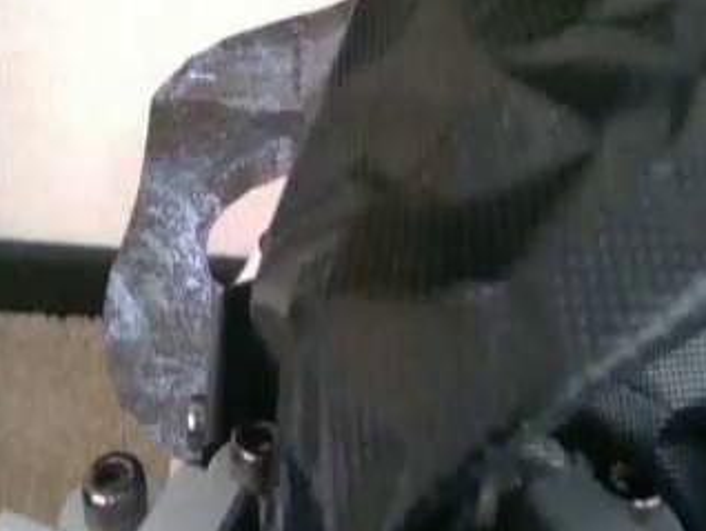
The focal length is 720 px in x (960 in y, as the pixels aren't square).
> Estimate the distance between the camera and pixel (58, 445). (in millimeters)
~470 mm
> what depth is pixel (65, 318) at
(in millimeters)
~520 mm
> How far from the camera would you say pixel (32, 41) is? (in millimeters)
~393 mm
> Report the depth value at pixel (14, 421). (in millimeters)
~464 mm
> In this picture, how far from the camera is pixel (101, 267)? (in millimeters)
~510 mm
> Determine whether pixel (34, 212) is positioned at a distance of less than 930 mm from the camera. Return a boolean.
true
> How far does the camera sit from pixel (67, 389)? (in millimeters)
~494 mm
